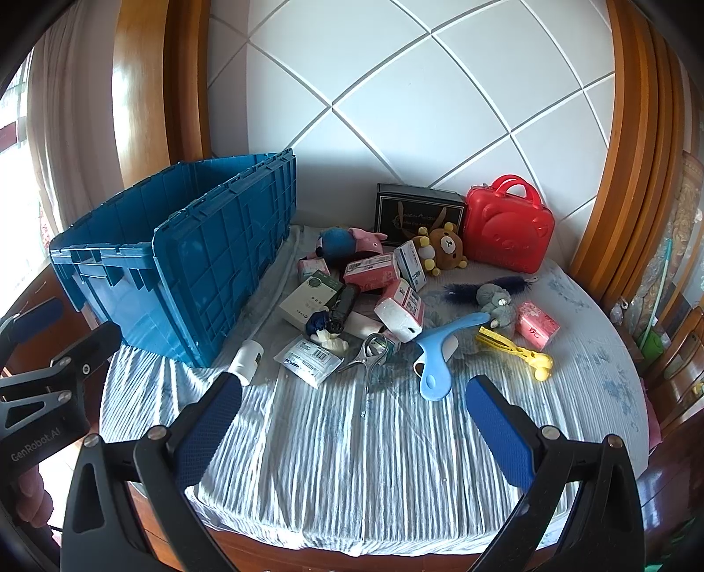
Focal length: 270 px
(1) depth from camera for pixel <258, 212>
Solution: Maybe 50.5 centimeters.
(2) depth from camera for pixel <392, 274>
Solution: Maybe 58.4 centimeters.
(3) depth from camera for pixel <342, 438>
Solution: Maybe 38.6 centimeters.
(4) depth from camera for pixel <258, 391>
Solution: Maybe 44.4 centimeters.
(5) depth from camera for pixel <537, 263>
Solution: Maybe 73.1 centimeters.
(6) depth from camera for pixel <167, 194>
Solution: Maybe 64.1 centimeters.
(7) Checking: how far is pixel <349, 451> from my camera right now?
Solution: Pixel <349, 451> sits about 36.9 centimeters away.
